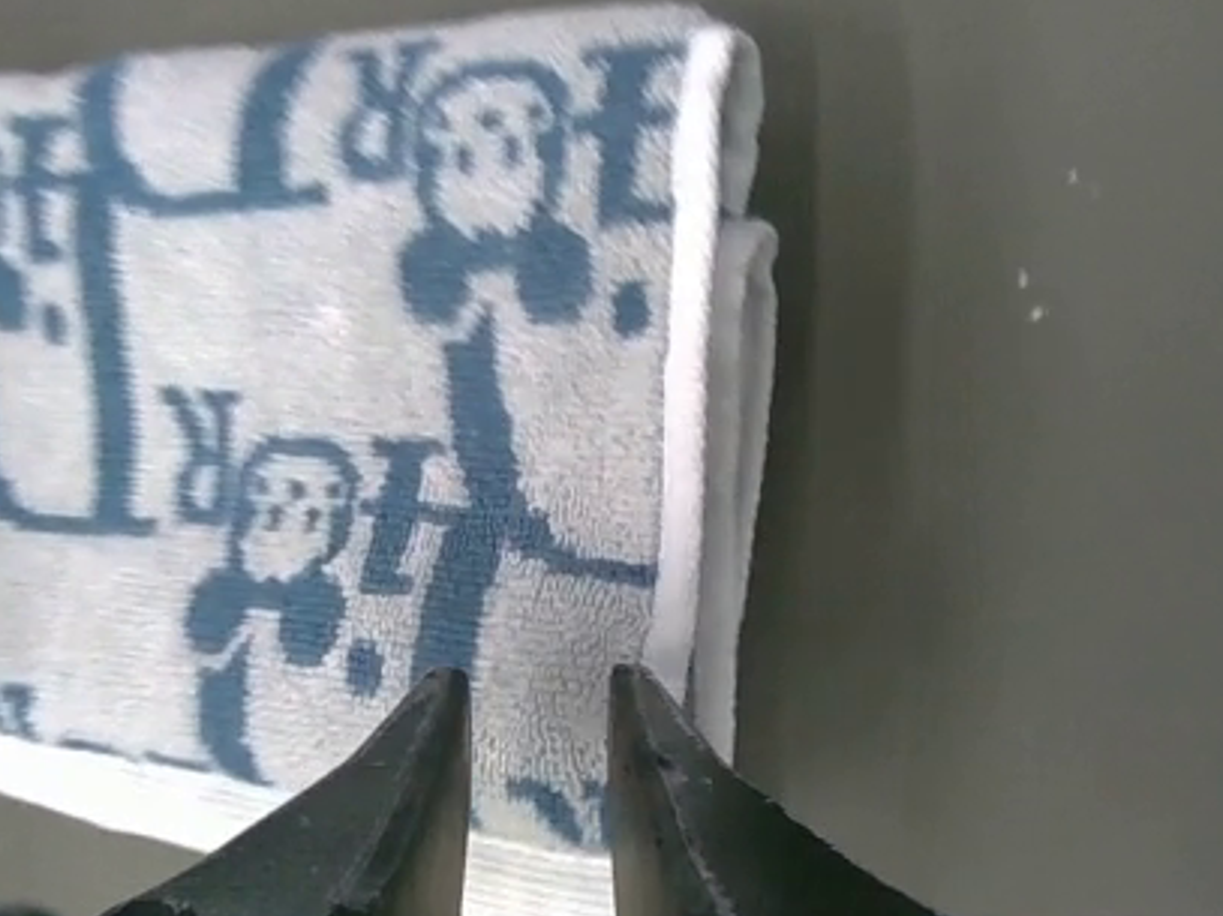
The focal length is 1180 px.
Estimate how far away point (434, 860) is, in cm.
10.2
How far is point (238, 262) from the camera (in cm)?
18.7
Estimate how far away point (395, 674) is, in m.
0.17
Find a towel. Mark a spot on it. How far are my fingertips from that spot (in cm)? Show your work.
Where the fingertips would meet: at (538, 692), depth ≈ 14.9 cm
Towel: at (136, 409), depth ≈ 20.0 cm
Ahead = object depth - fingertip depth = 20.0 - 14.9 = 5.1 cm
Right of the fingertips ≈ -7.0 cm
Down from the fingertips ≈ -4.1 cm
Straight-line distance = sqrt(ahead^2 + right^2 + down^2) = sqrt(5.1^2 + (-7.0)^2 + (-4.1)^2) = 9.6 cm
